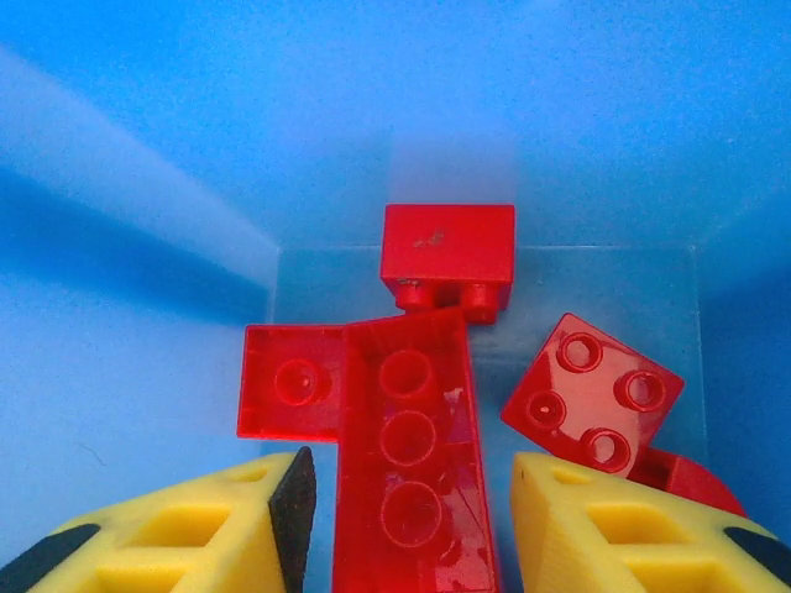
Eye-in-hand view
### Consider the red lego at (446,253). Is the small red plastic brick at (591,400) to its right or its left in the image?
right

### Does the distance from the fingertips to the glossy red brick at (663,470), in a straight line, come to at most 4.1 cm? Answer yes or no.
no

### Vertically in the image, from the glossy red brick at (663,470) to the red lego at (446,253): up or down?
up

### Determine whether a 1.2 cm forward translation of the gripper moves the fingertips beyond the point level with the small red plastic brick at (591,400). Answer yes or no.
no

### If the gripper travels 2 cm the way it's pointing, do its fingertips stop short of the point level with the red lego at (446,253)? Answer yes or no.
yes

